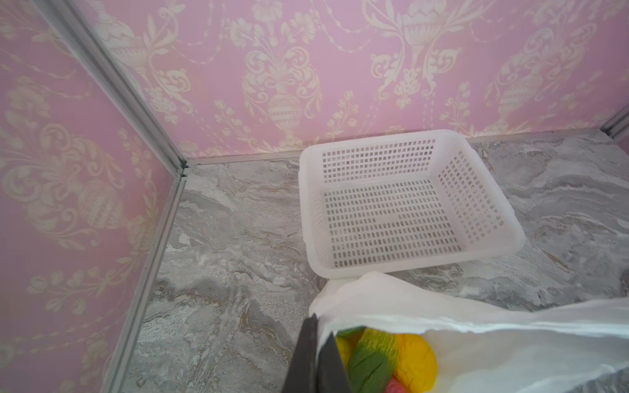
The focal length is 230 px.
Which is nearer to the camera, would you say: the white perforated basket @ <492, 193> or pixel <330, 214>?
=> white perforated basket @ <492, 193>
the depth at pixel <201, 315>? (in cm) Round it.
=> 43
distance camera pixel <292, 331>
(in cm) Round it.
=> 41
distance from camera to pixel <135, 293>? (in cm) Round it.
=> 50
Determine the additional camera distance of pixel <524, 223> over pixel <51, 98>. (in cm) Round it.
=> 12
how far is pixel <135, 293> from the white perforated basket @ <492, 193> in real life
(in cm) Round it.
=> 73
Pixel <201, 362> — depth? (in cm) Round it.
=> 39
